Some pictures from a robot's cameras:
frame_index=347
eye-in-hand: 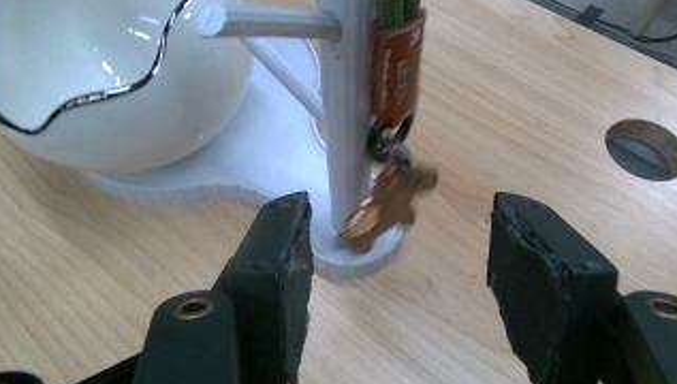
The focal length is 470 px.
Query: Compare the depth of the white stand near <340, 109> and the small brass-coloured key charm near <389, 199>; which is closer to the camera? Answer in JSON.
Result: {"answer": "white stand"}
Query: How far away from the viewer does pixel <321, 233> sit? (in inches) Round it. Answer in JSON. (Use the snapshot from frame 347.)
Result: {"answer_in": 9}
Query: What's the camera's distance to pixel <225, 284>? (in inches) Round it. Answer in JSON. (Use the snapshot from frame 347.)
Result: {"answer_in": 3}
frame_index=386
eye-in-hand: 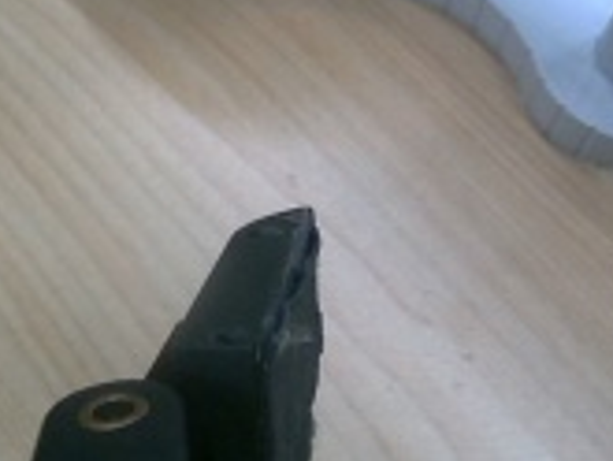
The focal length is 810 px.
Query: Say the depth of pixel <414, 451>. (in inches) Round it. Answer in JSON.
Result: {"answer_in": 8}
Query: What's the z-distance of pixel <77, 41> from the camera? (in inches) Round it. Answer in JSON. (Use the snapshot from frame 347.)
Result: {"answer_in": 11}
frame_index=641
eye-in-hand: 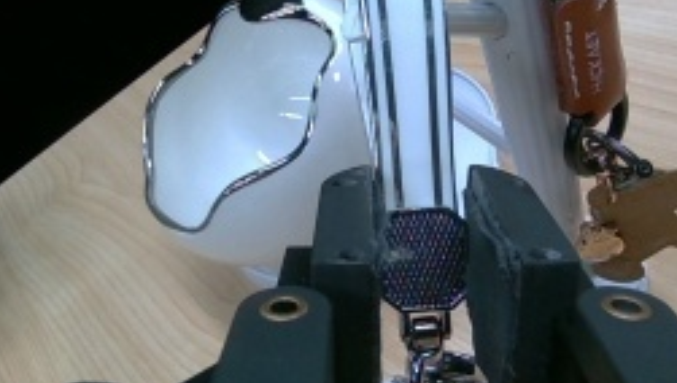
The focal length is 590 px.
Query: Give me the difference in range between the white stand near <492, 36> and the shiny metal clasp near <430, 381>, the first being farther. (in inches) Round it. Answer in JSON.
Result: {"answer_in": 2}
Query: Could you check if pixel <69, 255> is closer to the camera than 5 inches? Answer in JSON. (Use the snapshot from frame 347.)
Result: {"answer": false}
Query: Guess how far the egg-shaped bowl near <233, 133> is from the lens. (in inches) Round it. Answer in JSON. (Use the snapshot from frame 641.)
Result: {"answer_in": 13}
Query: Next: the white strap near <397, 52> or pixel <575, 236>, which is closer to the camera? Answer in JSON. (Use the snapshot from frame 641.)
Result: {"answer": "white strap near <397, 52>"}
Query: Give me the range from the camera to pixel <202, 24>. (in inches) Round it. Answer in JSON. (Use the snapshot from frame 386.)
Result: {"answer_in": 9}
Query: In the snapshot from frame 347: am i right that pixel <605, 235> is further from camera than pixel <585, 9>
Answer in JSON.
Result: {"answer": false}
